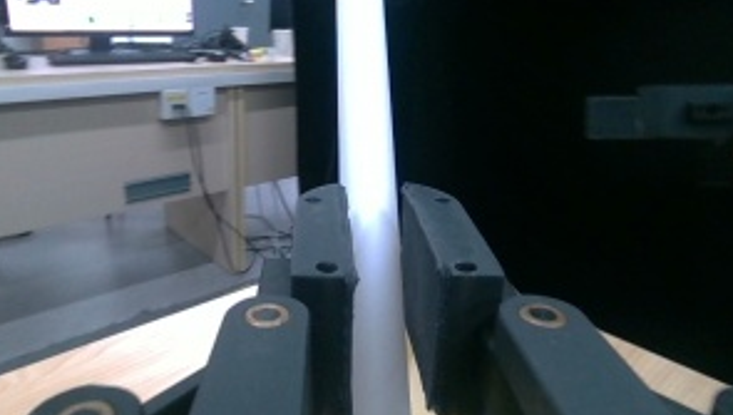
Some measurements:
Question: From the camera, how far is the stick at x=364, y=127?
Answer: 113 mm

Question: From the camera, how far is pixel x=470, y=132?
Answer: 1249 mm

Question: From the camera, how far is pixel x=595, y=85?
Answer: 1012 mm

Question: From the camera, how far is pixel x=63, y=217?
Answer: 1400 mm

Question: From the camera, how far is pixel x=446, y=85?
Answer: 1287 mm

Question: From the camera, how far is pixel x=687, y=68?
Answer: 898 mm

